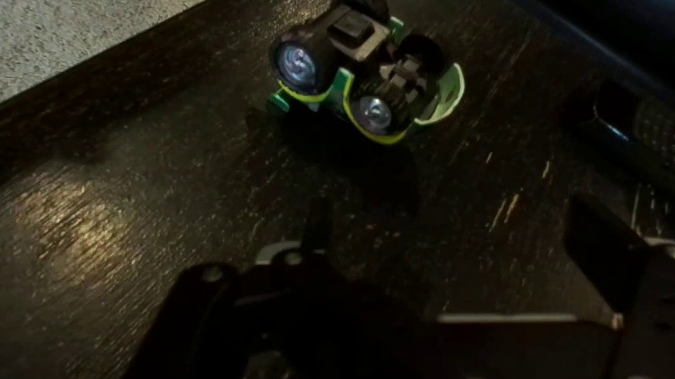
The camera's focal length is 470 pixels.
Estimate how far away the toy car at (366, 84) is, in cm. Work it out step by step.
Physical size ≈ 6.8 cm
Opposite edges: (300, 24), (414, 128)
Size in the image = sqrt((414 - 300)^2 + (128 - 24)^2) = 154 px
Depth = focal length * physical size / size in the image = 470 * 6.8 / 154 = 20.8 cm
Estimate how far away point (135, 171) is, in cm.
18.5
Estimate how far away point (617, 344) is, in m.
0.078
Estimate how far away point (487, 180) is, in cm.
24.9
